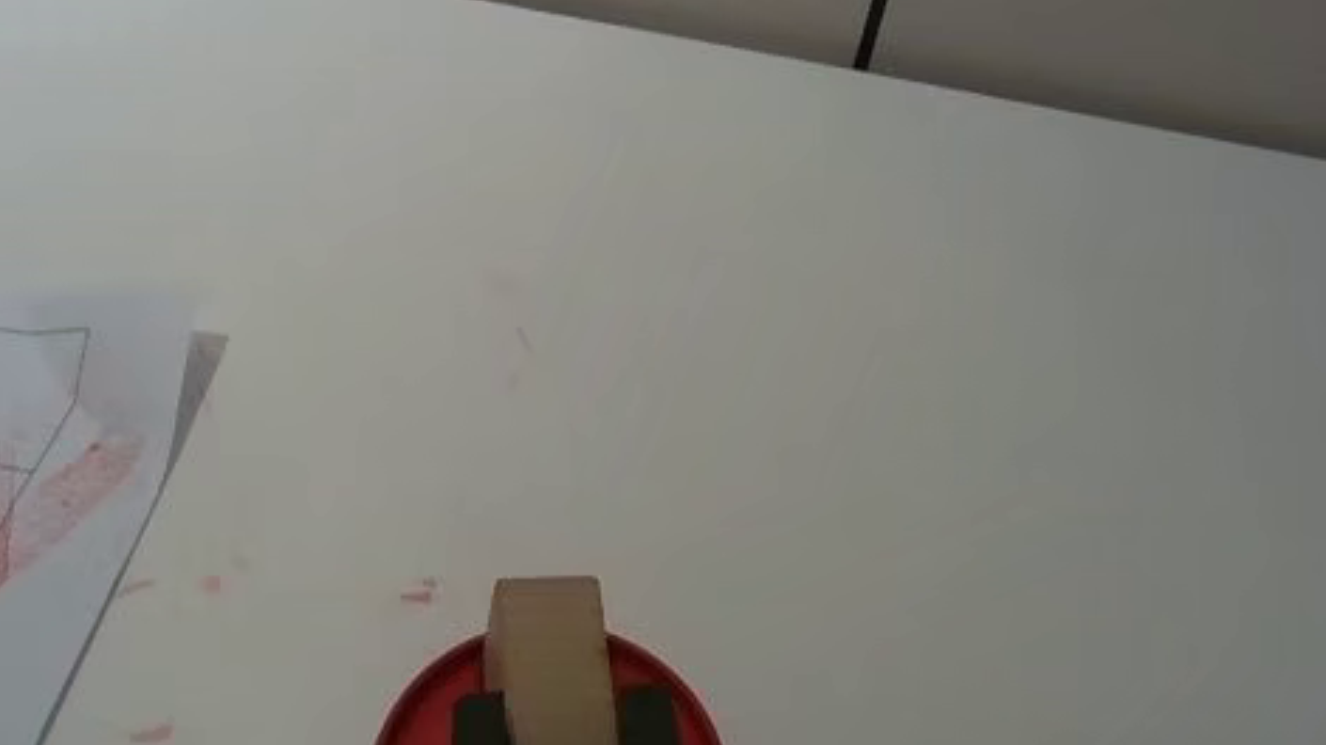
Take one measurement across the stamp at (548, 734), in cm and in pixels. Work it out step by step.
Real size ≈ 1.6 cm
Opposite edges: (511, 738), (615, 728)
Size in the image = √((615 - 511)² + (738 - 728)²) = 104 px
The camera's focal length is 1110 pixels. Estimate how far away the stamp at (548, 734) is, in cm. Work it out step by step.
Depth = focal length · real size / size in the image = 1110 · 1.6 / 104 = 17.1 cm
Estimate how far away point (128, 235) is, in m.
0.279
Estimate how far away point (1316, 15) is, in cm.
33.3
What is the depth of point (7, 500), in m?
0.239
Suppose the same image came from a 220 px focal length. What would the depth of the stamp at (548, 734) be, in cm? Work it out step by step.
Depth = focal length · real size / size in the image = 220 · 1.6 / 104 = 3.4 cm
